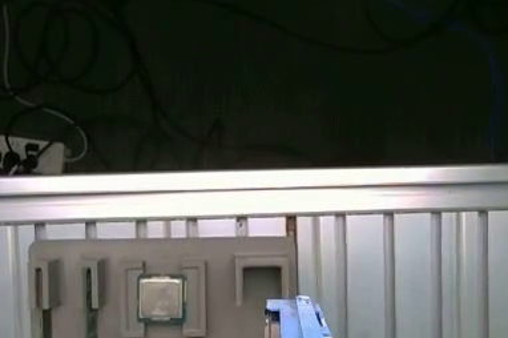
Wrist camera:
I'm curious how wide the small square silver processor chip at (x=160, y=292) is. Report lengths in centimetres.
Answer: That'd be about 3.4 cm.
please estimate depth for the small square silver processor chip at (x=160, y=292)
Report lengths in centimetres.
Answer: Its depth is about 40.1 cm.
